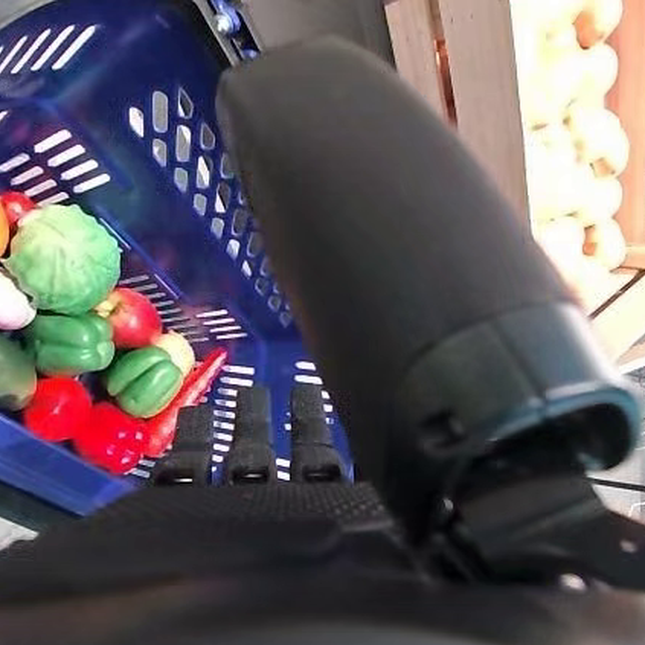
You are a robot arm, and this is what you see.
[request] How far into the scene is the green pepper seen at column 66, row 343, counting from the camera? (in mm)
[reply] 457mm.
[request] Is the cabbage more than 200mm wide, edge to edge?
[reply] No.
